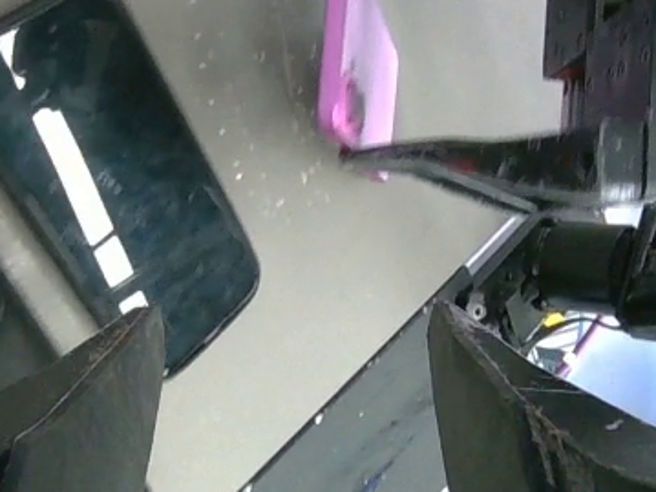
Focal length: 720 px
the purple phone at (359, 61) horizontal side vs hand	right
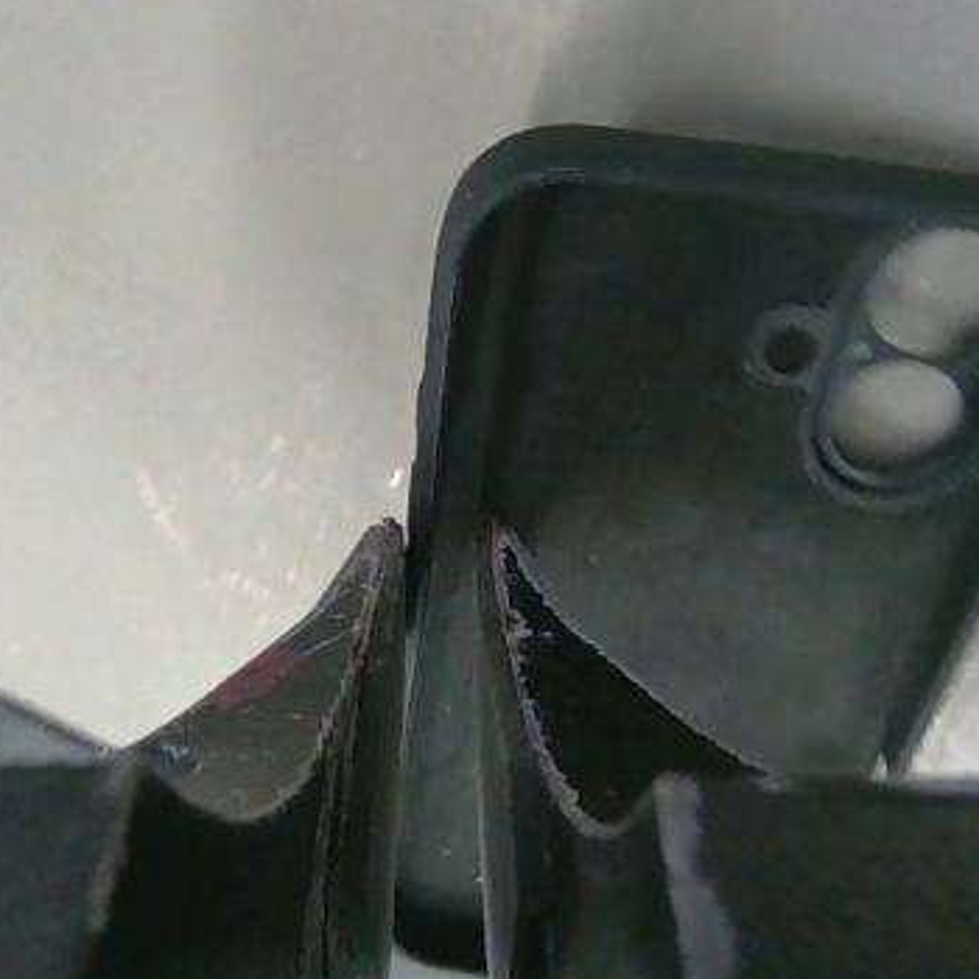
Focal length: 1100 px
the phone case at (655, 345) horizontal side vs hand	right
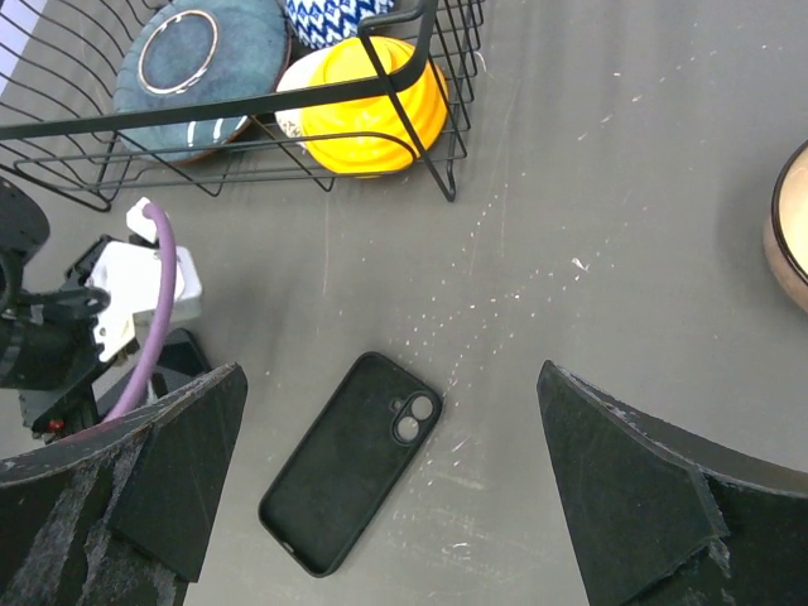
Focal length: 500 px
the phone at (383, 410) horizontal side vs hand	left
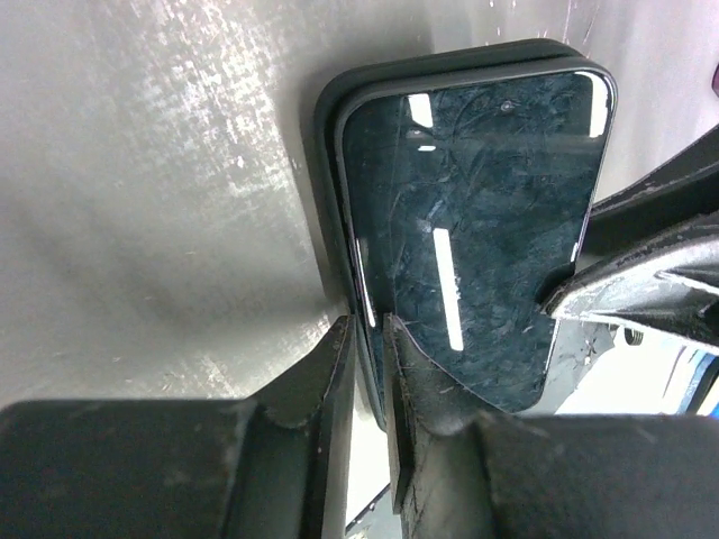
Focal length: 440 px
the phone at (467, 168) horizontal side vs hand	right
